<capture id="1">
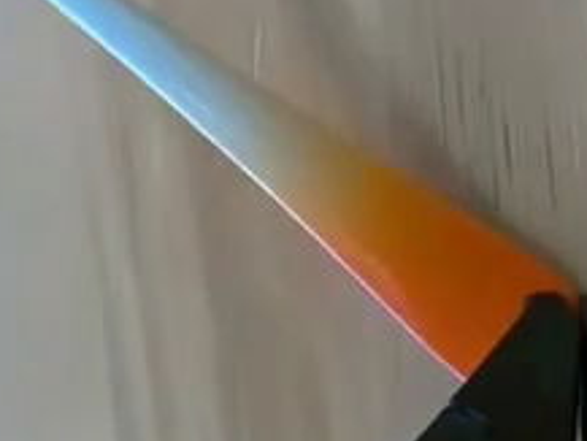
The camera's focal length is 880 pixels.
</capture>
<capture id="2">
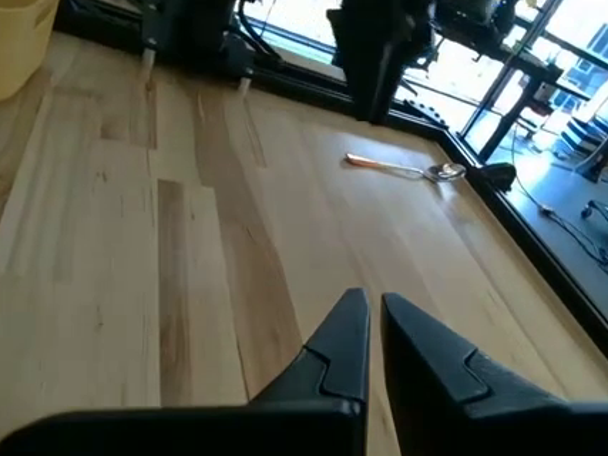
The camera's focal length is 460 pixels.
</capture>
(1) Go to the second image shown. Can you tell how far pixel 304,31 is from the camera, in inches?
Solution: 135.9
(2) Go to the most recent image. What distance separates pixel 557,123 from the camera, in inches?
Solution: 169.0
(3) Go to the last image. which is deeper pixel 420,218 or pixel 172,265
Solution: pixel 420,218
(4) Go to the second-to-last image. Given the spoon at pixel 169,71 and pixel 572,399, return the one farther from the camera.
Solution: spoon at pixel 169,71
